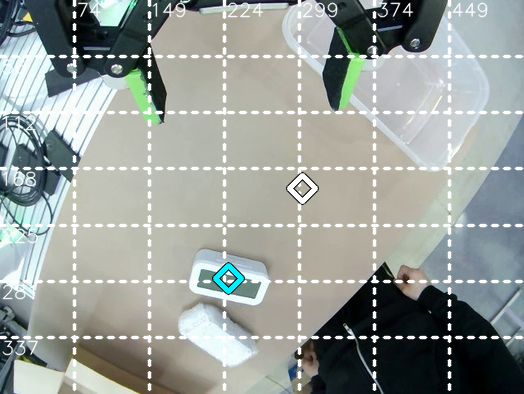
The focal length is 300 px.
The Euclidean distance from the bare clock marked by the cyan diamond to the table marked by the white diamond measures eight inches.
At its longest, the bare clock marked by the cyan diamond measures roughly five inches.
